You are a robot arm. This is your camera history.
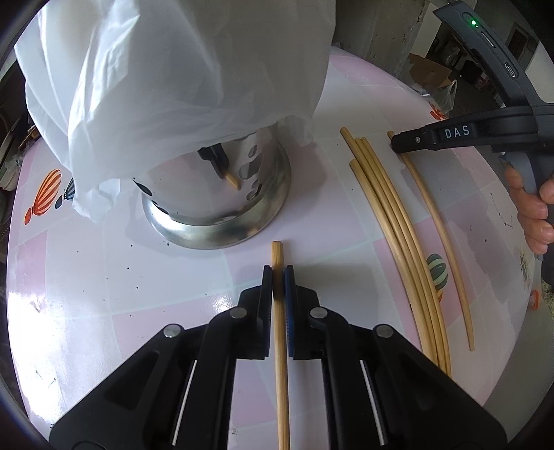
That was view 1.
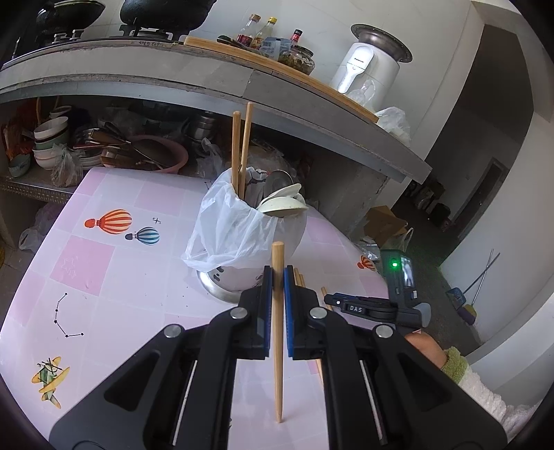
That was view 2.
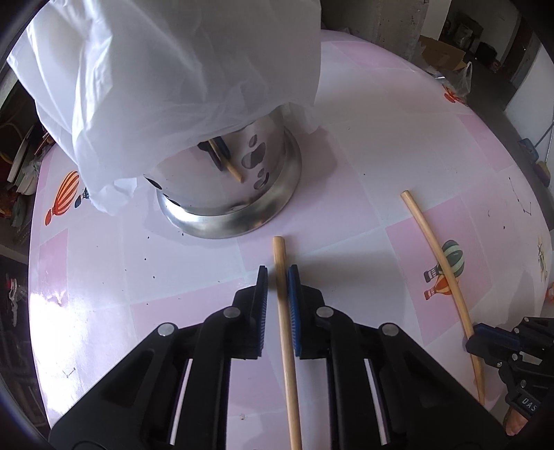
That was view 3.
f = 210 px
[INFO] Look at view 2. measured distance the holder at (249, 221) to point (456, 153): 5.07 m
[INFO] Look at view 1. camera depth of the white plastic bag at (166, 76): 0.03 m
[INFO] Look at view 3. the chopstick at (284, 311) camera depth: 0.12 m
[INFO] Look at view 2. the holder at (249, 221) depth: 0.21 m
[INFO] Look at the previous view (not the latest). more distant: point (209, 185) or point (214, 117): point (214, 117)
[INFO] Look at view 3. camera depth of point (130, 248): 0.14 m
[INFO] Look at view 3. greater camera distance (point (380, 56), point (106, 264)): point (380, 56)
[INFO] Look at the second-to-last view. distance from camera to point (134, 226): 0.31 m
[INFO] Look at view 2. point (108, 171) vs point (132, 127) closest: point (108, 171)
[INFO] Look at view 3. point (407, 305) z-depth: 0.12 m
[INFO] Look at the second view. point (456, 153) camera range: 3.20 m
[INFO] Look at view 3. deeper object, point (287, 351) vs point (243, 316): point (287, 351)
